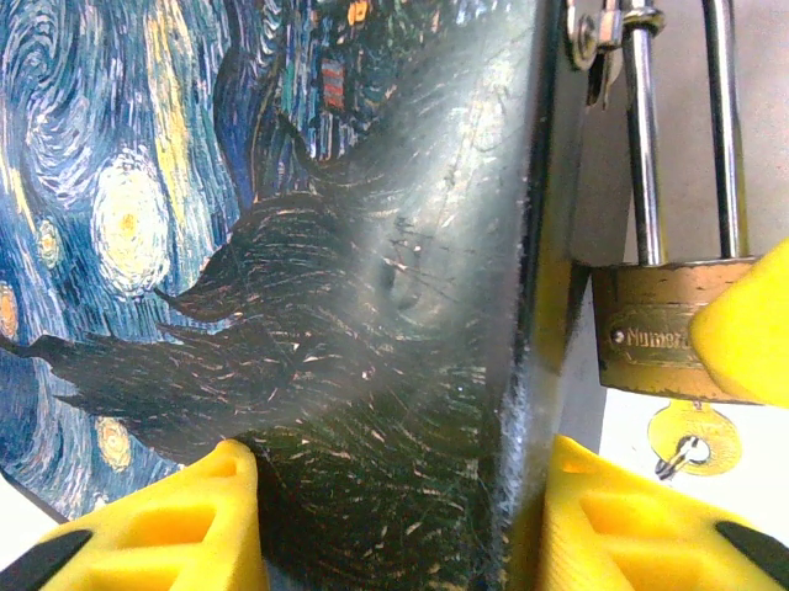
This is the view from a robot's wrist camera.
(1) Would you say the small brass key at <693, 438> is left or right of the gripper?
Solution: right
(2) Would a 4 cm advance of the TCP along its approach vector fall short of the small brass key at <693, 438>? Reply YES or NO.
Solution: NO
